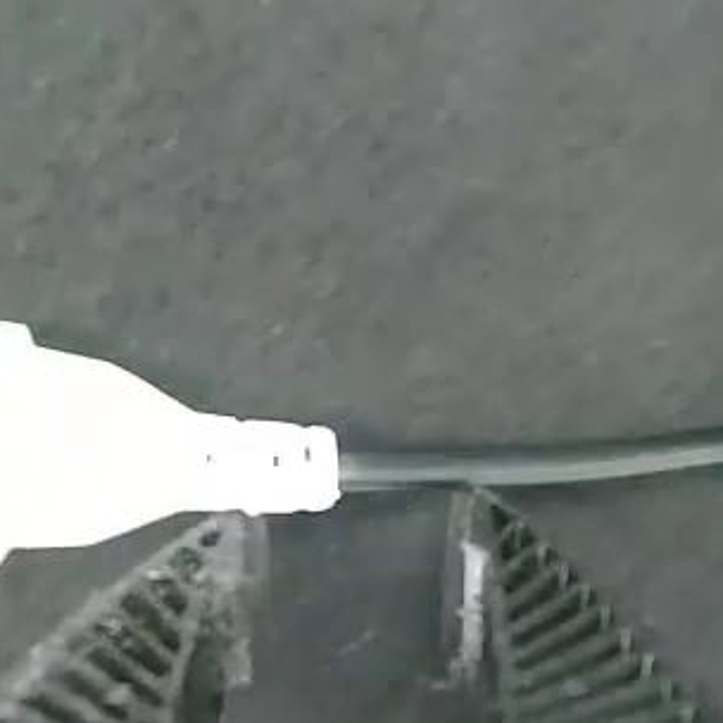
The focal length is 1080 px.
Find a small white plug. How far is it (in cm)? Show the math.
Position in the image: (86, 455)
Endpoints: (50, 351), (84, 543)
Size in the image = sqrt((84 - 50)^2 + (543 - 351)^2) = 195 px
Physical size ≈ 2.2 cm
Depth = focal length * physical size / size in the image = 1080 * 2.2 / 195 = 12.2 cm
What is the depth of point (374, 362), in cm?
12.5
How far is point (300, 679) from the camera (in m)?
0.135
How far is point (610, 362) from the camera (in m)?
0.129
